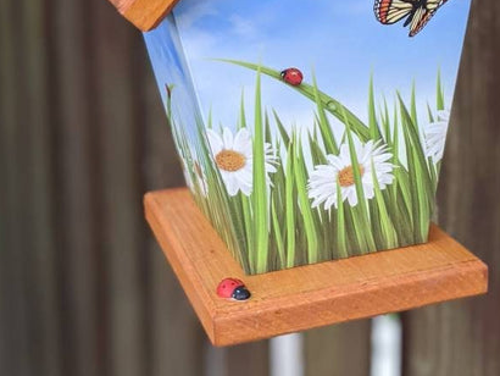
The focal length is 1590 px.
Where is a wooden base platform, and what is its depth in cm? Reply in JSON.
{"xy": [304, 283], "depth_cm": 66.1}
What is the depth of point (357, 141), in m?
0.676
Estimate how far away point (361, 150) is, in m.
0.678
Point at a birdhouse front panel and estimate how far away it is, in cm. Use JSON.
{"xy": [321, 64], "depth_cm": 66.0}
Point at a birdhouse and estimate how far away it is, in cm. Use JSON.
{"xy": [309, 42], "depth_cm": 65.5}
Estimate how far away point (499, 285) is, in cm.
82.5
